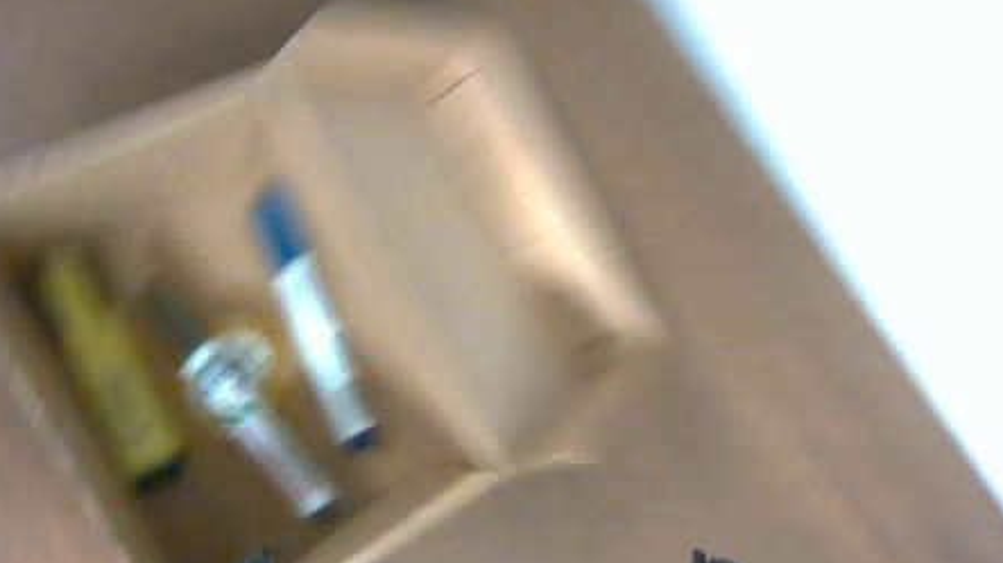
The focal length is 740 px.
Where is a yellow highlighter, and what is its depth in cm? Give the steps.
Position in the image: (143, 439)
Edges: (50, 253), (164, 480)
Size in the image = √((164 - 50)² + (480 - 253)²) = 254 px
Real size ≈ 11.9 cm
Depth = focal length · real size / size in the image = 740 · 11.9 / 254 = 34.7 cm
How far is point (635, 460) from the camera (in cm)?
42.9
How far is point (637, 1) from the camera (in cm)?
47.3
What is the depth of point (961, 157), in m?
0.413
